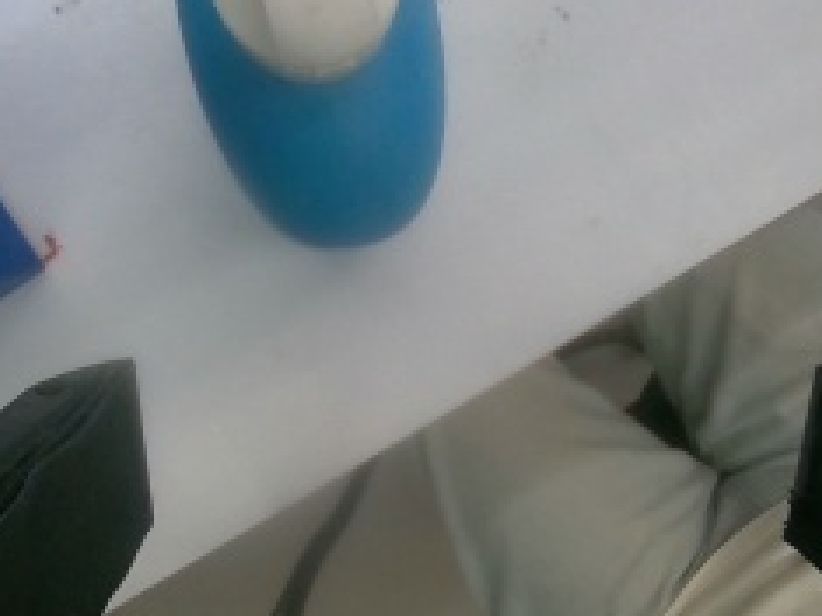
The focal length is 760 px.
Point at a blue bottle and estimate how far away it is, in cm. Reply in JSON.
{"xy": [306, 1], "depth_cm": 12.4}
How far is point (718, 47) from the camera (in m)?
0.320
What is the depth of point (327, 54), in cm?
12.9
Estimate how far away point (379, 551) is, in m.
1.073
